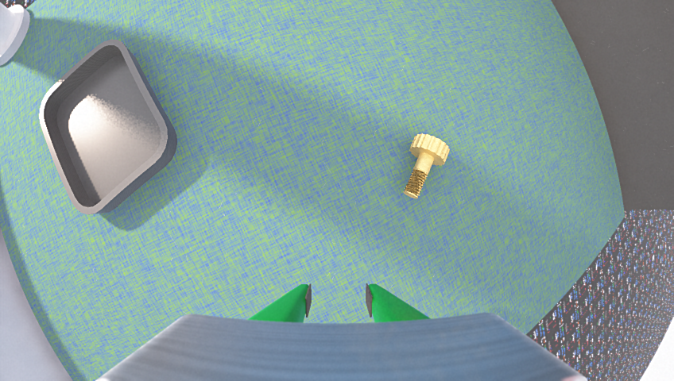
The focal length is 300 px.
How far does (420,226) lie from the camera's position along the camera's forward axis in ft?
0.996

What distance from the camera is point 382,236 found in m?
0.294

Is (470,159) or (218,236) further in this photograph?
(470,159)

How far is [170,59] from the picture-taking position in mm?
251

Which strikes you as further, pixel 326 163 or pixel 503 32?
pixel 503 32

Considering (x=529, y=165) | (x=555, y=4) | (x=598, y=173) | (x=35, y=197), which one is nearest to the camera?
(x=35, y=197)

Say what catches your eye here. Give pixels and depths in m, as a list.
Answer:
- bolt (427, 155): 0.278 m
- tray (106, 128): 0.233 m

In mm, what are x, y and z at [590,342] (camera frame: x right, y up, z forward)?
(2019, -1210, 1524)

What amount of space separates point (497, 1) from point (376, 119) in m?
0.305

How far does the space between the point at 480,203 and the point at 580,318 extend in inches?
83.98

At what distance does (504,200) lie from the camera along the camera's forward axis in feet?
1.084

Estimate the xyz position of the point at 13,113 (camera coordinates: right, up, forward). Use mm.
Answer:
(-401, 96, 200)

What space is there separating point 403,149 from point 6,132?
49.2 cm

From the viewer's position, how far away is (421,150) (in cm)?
27.8

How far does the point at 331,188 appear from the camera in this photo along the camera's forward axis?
0.284 meters

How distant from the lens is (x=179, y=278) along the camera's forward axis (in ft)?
0.821

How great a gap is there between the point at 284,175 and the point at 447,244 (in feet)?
0.621

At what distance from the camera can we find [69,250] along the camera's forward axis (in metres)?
0.222
